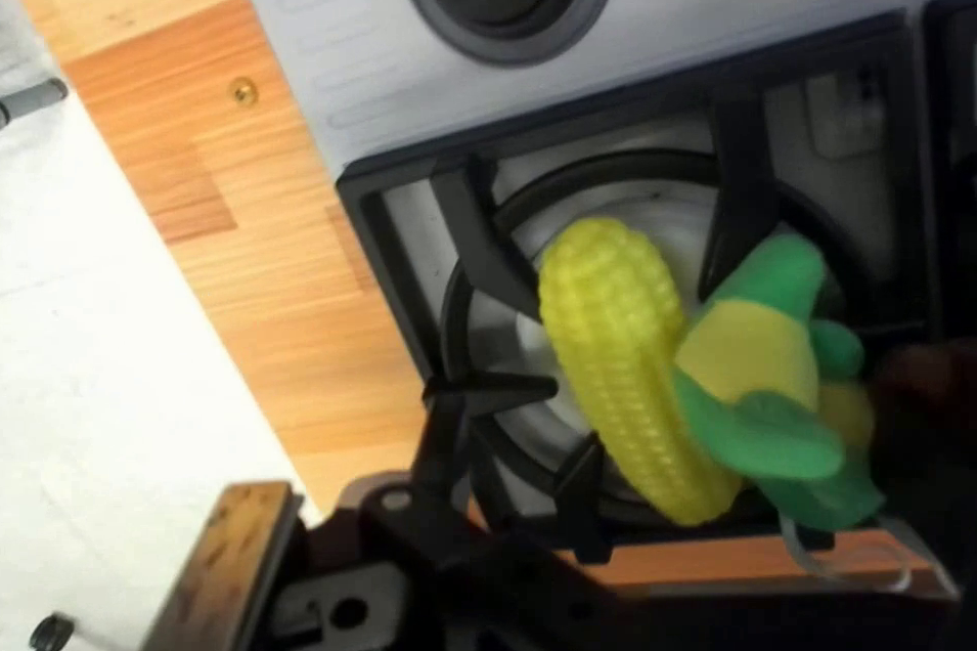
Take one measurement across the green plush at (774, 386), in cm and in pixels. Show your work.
Real size ≈ 5.5 cm
Endpoints: (727, 280), (839, 528)
Size in the image = √((839 - 727)² + (528 - 280)²) = 272 px
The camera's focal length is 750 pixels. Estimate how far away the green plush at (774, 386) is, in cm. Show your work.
Depth = focal length × real size / size in the image = 750 × 5.5 / 272 = 15.2 cm
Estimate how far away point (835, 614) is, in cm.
9.0
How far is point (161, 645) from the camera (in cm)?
8.2
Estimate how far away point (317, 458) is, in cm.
29.5
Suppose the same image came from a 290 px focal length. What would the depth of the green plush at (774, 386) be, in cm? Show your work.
Depth = focal length × real size / size in the image = 290 × 5.5 / 272 = 5.9 cm
